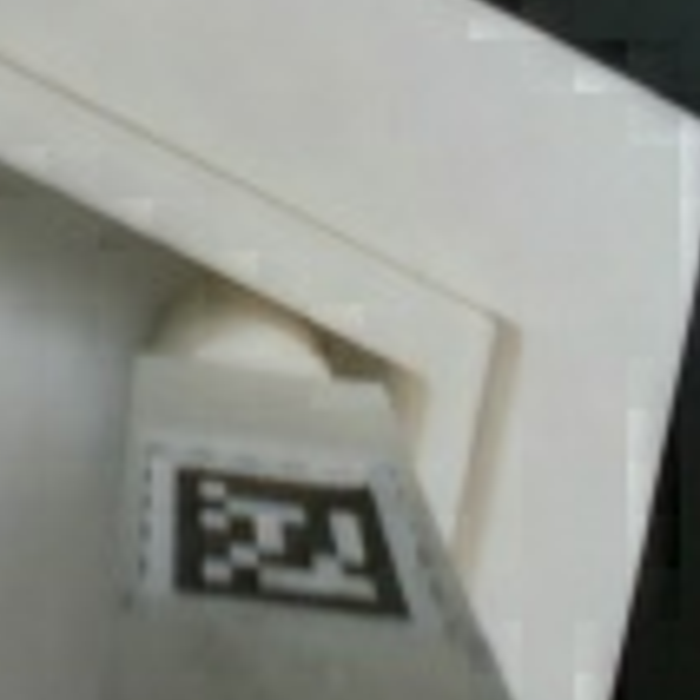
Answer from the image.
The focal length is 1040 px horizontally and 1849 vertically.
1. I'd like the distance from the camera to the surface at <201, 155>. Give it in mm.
131 millimeters
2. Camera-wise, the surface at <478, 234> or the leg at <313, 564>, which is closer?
the leg at <313, 564>
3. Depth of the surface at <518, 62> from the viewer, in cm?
13.6 centimeters
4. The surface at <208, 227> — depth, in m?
0.133 meters
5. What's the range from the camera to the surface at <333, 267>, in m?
0.136 meters
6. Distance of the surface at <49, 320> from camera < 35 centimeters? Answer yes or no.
yes
